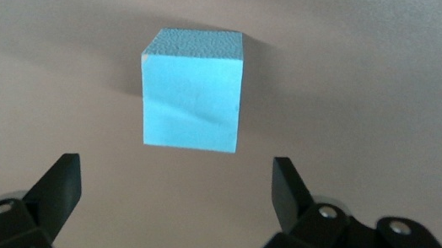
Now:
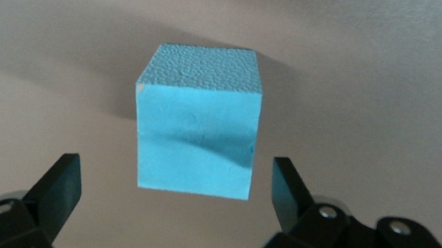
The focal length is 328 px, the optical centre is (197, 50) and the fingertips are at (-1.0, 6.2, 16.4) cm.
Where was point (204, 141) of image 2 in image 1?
[197, 102]
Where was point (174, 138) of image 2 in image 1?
[173, 101]
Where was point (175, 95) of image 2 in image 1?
[173, 63]
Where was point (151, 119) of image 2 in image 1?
[154, 84]
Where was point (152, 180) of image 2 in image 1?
[155, 138]
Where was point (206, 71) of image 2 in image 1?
[199, 46]
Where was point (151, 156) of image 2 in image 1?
[154, 116]
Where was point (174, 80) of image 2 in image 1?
[172, 52]
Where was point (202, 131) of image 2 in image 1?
[196, 93]
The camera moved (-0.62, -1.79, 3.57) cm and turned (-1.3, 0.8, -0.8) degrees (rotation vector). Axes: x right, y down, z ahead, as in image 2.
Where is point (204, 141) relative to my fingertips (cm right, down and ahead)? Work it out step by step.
Same point in image 1: (197, 102)
Lens distortion: small
Without the rotation = (197, 102) rotated by (1.3, -0.8, 0.8) degrees = (192, 94)
Parallax in y = 94 - 141 = -47 px
Pixels from centre = 94 - 50 = 44 px
Depth = (focal length × move down - pixels from centre × move ahead) / parallax = (328 × (-1.79) - 44 × 3.57) / (-47) = (-587.12 - 157.08) / (-47) = -744.2 / (-47) = 15.8 cm
Right of the camera = (x - centre x) × depth / focal length = (204 - 197) × 15.8 / 328 = 0.3 cm
Down from the camera = (y - centre y) × depth / focal length = (141 - 50) × 15.8 / 328 = 4.4 cm
From the fingertips = (right, down, depth) - fingertips = (0.3, 4.4, 15.8) - (-1.0, 6.2, 16.4) = (1.3, -1.8, -0.6) cm
Between the fingers? no
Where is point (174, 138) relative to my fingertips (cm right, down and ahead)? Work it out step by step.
Same point in image 1: (173, 101)
Lens distortion: small
Without the rotation = (173, 101) rotated by (1.3, -0.8, 0.8) degrees = (168, 93)
Parallax in y = 93 - 138 = -45 px
Pixels from centre = 93 - 50 = 43 px
Depth = (focal length × move down - pixels from centre × move ahead) / parallax = (328 × (-1.79) - 43 × 3.57) / (-45) = (-587.12 - 153.51) / (-45) = -740.63 / (-45) = 16.5 cm
Right of the camera = (x - centre x) × depth / focal length = (174 - 197) × 16.5 / 328 = -1.2 cm
Down from the camera = (y - centre y) × depth / focal length = (138 - 50) × 16.5 / 328 = 4.4 cm
From the fingertips = (right, down, depth) - fingertips = (-1.2, 4.4, 16.5) - (-1.0, 6.2, 16.4) = (-0.2, -1.8, 0.1) cm
Between the fingers? maybe
